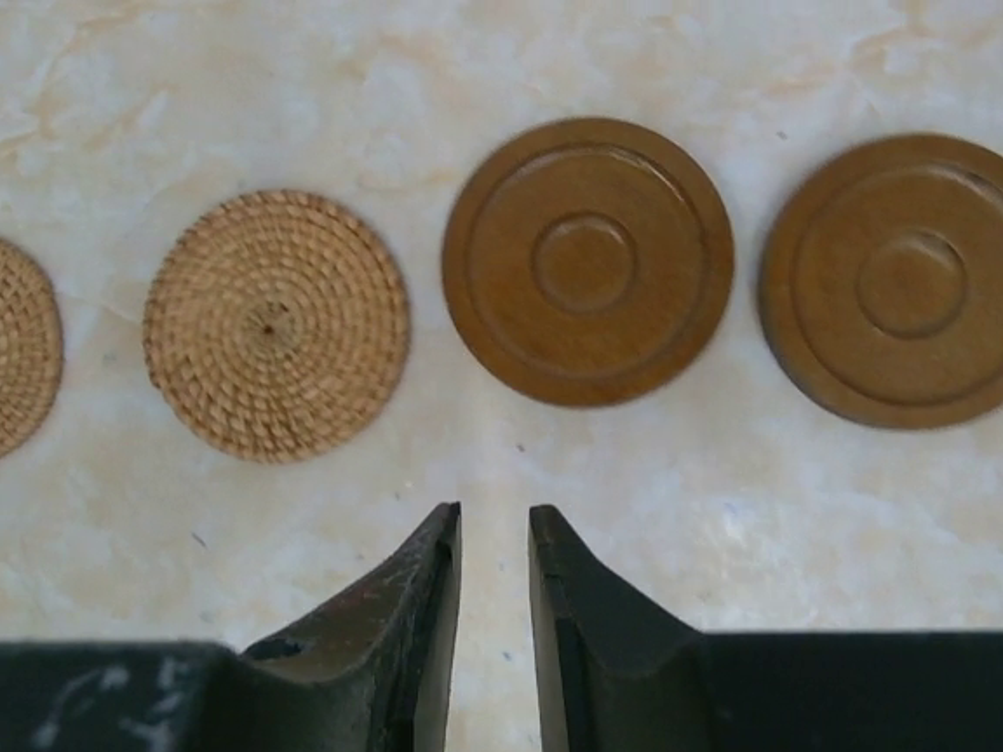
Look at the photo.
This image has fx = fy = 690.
To set a cup down as far from the woven coaster at (277,300) as possible, which side of the image should it go on, left or right? right
Which edge of the photo, right or left, is the woven coaster at (277,300) nearer to? left
